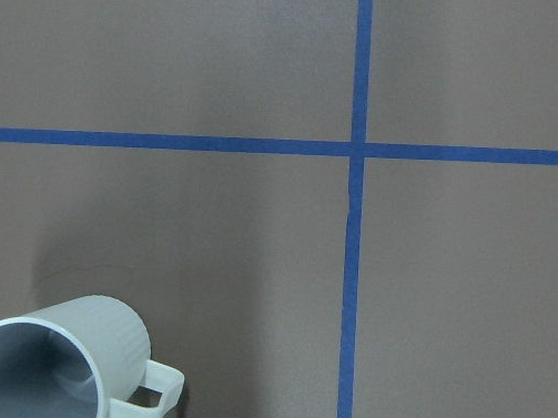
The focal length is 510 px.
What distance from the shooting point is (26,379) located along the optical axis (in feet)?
1.101

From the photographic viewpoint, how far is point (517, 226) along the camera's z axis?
35.0cm

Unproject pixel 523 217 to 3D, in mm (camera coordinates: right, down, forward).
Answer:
(166, 6, 350)

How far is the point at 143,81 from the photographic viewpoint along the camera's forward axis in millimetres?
362

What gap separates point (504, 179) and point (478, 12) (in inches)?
4.56

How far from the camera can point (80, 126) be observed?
1.195 ft

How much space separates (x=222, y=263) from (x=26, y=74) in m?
0.196

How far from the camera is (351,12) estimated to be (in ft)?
1.166

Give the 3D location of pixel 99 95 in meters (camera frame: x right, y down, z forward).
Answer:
(-0.128, -0.081, 0.364)

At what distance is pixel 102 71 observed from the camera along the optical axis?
1.192ft

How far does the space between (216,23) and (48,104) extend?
13.4 centimetres

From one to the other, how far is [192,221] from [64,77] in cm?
13.9

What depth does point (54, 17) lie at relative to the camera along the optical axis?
14.38 inches

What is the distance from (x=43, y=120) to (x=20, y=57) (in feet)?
0.162

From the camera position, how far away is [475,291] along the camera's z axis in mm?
351

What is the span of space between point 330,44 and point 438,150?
0.344 ft

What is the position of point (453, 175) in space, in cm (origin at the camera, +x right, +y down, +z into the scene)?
(11.9, -2.3, 35.2)

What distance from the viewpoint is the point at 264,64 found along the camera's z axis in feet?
1.175
